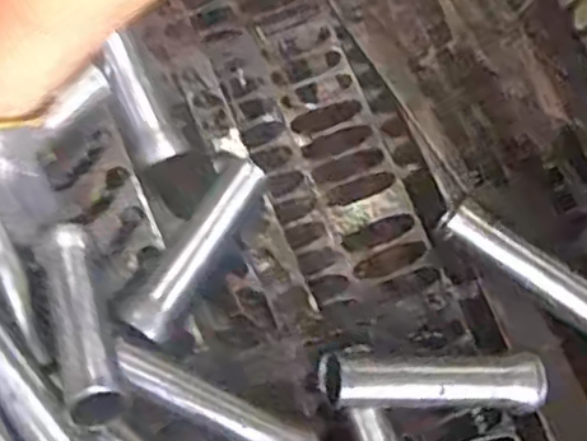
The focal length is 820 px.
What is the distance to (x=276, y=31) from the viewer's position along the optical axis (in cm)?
85.1

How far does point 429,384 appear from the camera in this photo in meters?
0.686

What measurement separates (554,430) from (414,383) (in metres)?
0.169

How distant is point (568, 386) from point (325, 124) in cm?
33.9

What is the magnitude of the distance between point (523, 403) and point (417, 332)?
112mm

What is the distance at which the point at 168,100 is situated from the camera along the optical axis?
0.822 m

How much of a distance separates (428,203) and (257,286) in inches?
7.25

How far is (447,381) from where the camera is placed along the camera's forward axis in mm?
694

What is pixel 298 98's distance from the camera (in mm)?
832

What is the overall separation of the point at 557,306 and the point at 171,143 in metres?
0.378

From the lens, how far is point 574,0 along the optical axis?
802 mm

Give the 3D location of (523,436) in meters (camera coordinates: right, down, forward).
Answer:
(0.211, 0.198, 0.755)

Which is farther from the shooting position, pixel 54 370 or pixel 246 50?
pixel 246 50

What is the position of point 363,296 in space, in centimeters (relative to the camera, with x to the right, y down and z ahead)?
(6.6, 7.2, 77.5)

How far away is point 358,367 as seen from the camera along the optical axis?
67.6cm

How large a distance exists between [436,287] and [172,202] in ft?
0.858

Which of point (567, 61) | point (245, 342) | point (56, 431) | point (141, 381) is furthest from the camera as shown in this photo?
point (567, 61)

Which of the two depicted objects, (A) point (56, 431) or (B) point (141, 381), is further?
(B) point (141, 381)

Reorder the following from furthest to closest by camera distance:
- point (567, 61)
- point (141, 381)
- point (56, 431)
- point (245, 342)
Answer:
point (567, 61)
point (245, 342)
point (141, 381)
point (56, 431)

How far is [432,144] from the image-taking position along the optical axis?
2.698 ft

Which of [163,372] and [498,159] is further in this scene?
[498,159]

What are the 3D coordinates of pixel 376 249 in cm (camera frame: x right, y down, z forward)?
(7.9, 2.8, 79.4)

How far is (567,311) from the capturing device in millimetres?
751
